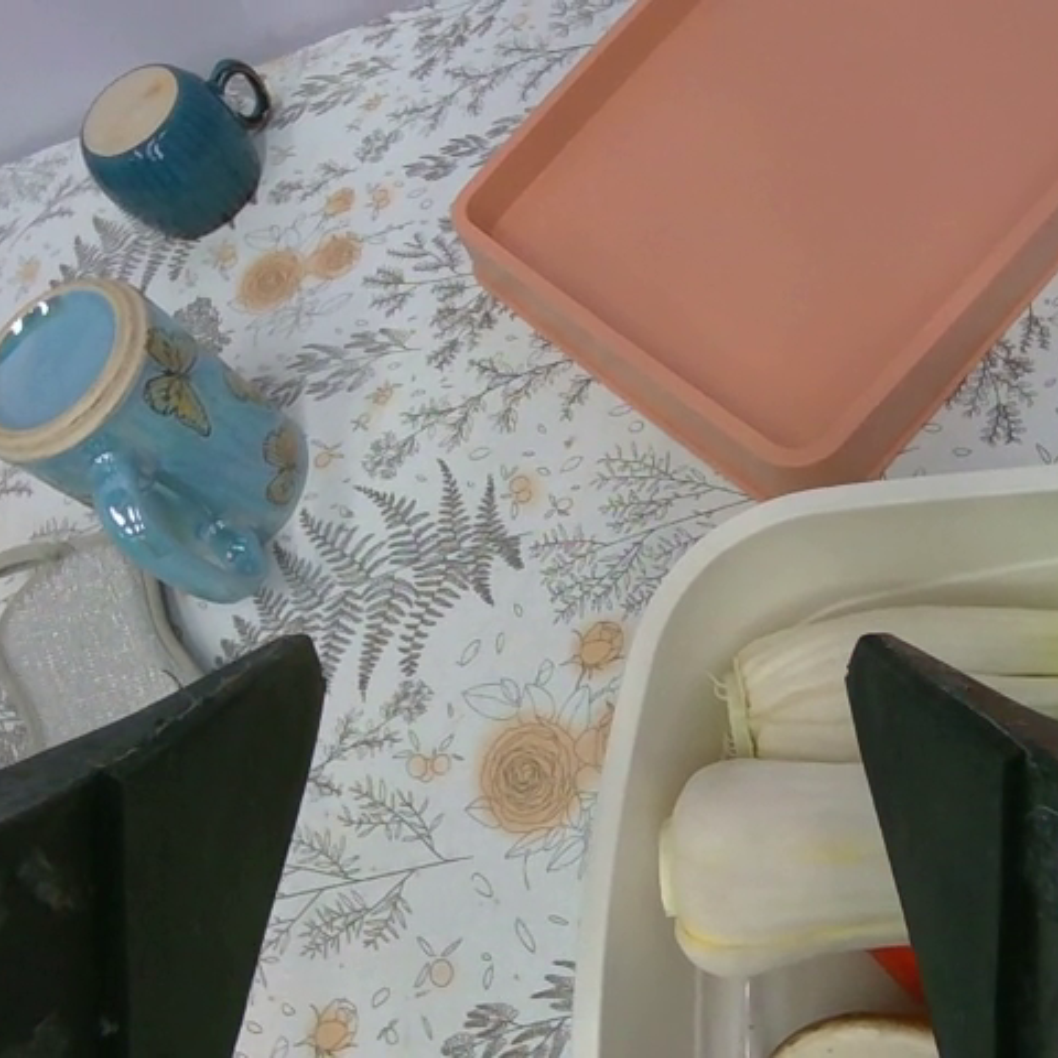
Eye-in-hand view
1. Could you estimate how far the salmon-pink plastic tray is from the camera?
[A] 76 cm
[B] 140 cm
[C] 41 cm
C
2. Do you know how wide the mug at <115, 408> is?
[A] 8 cm
[B] 12 cm
A
3. how far away is the mug at <115, 408> from the camera in this shot
[A] 25 cm
[B] 35 cm
[C] 51 cm
B
